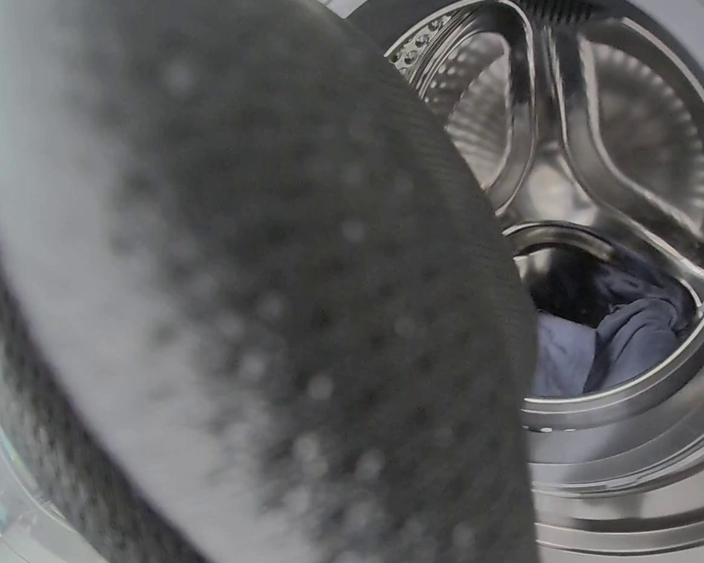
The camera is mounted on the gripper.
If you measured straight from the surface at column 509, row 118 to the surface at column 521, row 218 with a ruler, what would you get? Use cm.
13 cm
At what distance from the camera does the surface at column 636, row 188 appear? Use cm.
27 cm
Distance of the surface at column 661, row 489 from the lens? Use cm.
10 cm
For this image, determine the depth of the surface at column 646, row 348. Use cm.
25 cm
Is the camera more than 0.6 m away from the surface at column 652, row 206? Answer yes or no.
No
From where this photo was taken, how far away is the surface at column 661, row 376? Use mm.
138 mm
